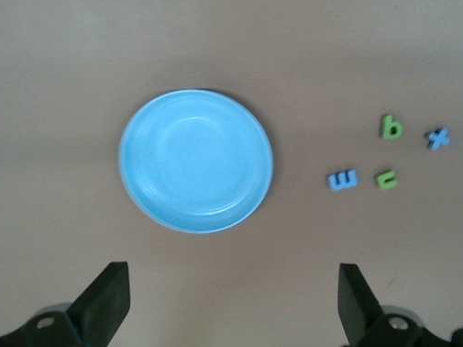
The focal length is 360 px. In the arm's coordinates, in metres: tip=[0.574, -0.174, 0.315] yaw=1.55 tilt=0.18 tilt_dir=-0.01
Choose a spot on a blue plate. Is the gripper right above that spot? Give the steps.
Blue plate: at (196, 161)
Going straight down, the gripper lands at: (246, 132)
Offset right in the image ≈ -0.070 m
Offset up in the image ≈ -0.040 m
Image right, in the arm's axes = (cos(yaw), sin(yaw)) = (cos(1.55), sin(1.55)) = (0.021, 1.000)
Image up, in the arm's axes = (-sin(yaw), cos(yaw)) = (-1.000, 0.021)
Move = offset right × image right + offset up × image up = -0.070 × (0.021, 1.000) + (-0.040) × (-1.000, 0.021) = (0.039, -0.071) m
New position = tip + move = (0.574, -0.174) + (0.039, -0.071) = (0.613, -0.245) m
Length of the move = √(0.039² + (-0.071)²) = 0.081 m
Lined up (within 0.02 m)? 0.081 ≥ 0.02, so no
